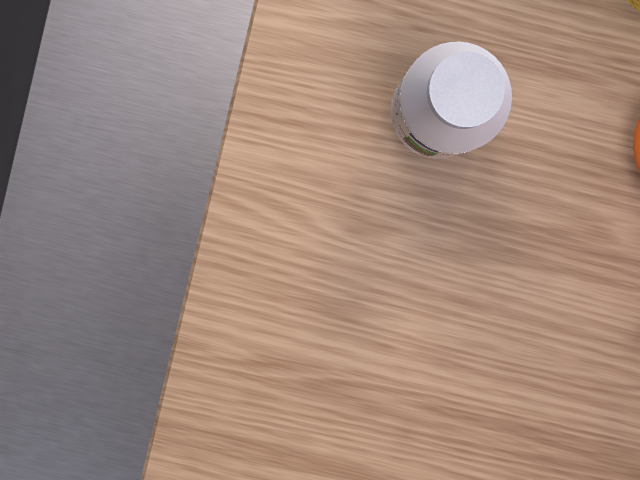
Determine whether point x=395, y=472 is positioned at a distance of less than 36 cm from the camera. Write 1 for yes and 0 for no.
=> 0
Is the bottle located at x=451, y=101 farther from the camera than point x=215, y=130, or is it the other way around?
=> Point x=215, y=130.
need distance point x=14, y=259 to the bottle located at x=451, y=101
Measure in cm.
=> Roughly 80.9 cm.
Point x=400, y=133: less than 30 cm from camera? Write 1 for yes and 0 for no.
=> 0
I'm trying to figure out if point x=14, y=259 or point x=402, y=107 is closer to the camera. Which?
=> Point x=402, y=107.
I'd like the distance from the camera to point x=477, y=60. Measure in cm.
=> Roughly 48.8 cm.
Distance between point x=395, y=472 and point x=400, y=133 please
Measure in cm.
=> Roughly 16.9 cm.
